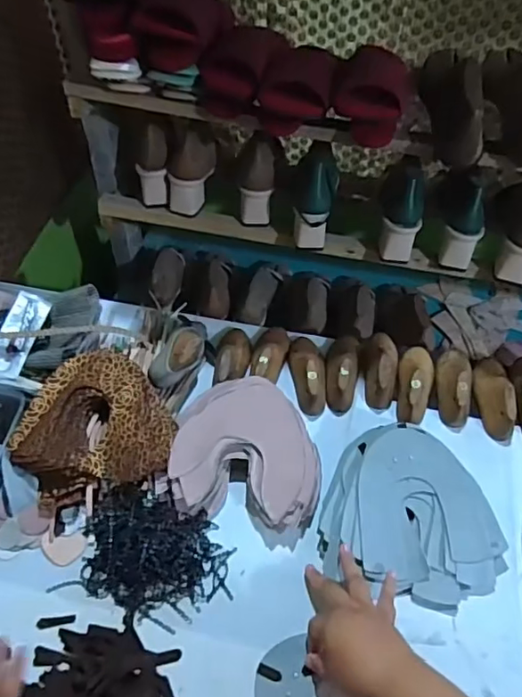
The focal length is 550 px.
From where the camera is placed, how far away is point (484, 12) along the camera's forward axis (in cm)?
89.8

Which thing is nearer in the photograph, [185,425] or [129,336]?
[185,425]

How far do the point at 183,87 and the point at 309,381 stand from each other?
0.428 metres

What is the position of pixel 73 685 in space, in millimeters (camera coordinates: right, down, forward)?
(-188, 338, 548)

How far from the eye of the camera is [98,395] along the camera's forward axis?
707 millimetres

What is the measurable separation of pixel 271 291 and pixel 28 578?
0.643 m

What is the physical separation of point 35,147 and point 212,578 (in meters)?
0.817

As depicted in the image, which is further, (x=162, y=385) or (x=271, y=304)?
(x=271, y=304)

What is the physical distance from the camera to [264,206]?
879 mm

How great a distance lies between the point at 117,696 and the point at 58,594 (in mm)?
138

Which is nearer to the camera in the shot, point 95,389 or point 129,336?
point 95,389

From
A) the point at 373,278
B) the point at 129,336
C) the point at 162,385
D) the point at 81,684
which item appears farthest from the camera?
the point at 373,278

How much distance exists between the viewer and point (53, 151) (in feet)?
3.501

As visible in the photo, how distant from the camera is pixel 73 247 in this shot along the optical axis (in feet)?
4.169

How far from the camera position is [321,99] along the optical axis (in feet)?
2.229

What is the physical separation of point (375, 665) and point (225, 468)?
0.974 feet

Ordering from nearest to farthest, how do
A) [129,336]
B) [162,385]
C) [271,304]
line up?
1. [162,385]
2. [129,336]
3. [271,304]

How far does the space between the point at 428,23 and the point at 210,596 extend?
3.118 ft

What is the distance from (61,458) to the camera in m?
0.652

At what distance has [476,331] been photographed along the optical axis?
109.6 cm

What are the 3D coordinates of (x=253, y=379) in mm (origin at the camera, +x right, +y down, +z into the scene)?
(-11, 43, 761)

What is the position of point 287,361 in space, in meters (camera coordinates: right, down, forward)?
(0.041, 0.020, 0.854)

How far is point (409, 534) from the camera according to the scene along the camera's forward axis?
652 mm
